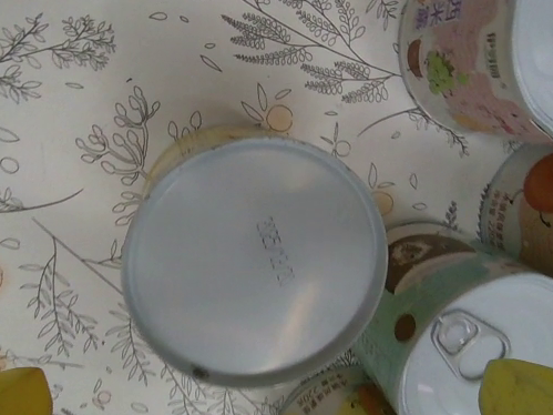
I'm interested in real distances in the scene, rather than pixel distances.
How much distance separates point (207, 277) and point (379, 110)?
0.106 meters

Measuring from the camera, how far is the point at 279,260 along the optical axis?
4.66 inches

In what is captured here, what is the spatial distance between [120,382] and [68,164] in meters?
0.097

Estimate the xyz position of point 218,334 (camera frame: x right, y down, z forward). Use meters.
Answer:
(-0.016, 0.036, 0.120)

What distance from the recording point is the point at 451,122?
0.579 ft

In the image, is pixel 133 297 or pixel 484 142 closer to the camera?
pixel 133 297

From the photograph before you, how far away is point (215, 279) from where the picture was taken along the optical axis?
0.378 feet

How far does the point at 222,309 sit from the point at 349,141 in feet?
0.310

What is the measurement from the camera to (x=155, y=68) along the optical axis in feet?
0.517

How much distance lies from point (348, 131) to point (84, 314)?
132 millimetres

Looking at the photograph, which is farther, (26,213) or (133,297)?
(26,213)

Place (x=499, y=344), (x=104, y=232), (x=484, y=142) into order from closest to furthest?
(x=499, y=344) < (x=104, y=232) < (x=484, y=142)

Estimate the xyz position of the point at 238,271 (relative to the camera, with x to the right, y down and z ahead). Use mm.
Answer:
(-10, 17, 116)

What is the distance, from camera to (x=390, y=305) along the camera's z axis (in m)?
0.154

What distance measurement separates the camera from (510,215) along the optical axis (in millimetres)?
187

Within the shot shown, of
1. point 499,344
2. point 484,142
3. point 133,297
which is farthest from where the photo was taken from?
point 484,142

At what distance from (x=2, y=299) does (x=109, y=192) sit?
0.201ft

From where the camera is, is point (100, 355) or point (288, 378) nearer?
point (288, 378)

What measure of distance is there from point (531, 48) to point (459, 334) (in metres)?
0.087

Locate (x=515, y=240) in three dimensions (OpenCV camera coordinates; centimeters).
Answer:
(10.0, 1.4, 18.4)

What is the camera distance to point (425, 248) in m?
0.169

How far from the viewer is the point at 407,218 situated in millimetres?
195

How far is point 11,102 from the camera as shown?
150 millimetres
